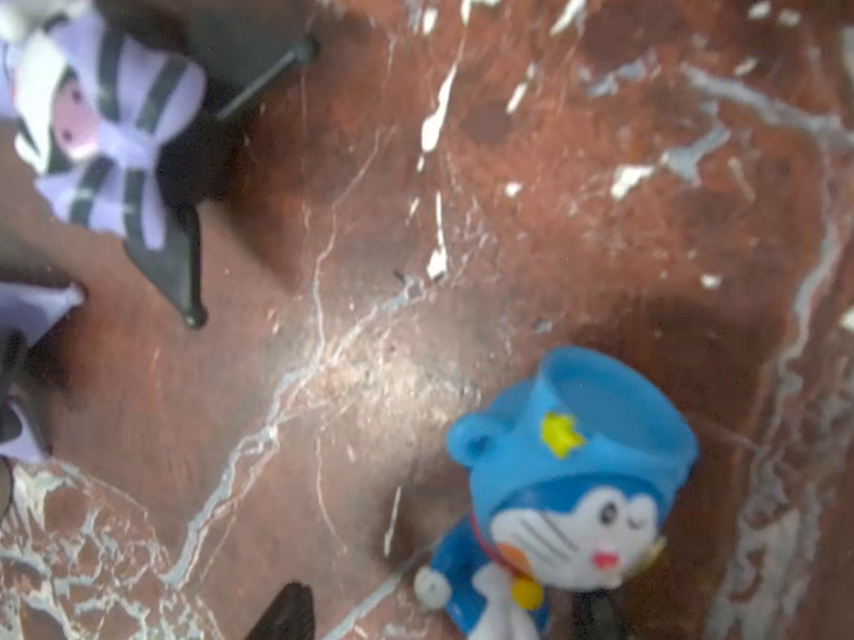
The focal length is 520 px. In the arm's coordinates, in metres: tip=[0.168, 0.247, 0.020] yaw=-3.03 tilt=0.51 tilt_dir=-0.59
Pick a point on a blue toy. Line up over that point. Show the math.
Blue toy: at (562, 493)
Going straight down, the gripper lands at: (451, 568)
Gap right in the picture ≈ 0.026 m
Gap up in the picture ≈ 0.032 m
Picture right, in the arm's axes = (cos(yaw), sin(yaw)) = (cos(-3.03), sin(-3.03)) = (-0.994, -0.111)
Picture up, in the arm's axes = (-sin(yaw), cos(yaw)) = (0.111, -0.994)
Move = gap right · picture right + gap up · picture up = 0.026 · (-0.994, -0.111) + 0.032 · (0.111, -0.994) = (-0.022, -0.035) m
New position = tip + move = (0.168, 0.247) + (-0.022, -0.035) = (0.146, 0.212) m
Length of the move = √((-0.022)² + (-0.035)²) = 0.041 m
Already lined up (within 0.02 m)? 0.041 ≥ 0.02, so no
